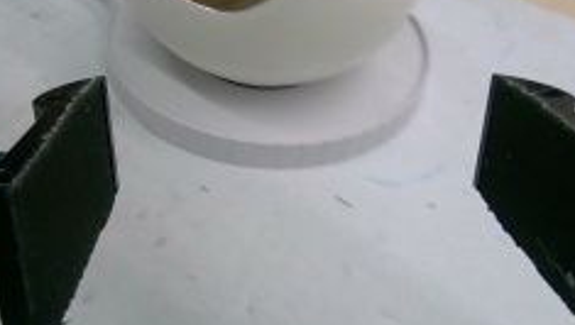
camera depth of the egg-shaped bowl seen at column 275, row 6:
0.18 m
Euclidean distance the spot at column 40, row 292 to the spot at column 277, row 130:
0.16 m
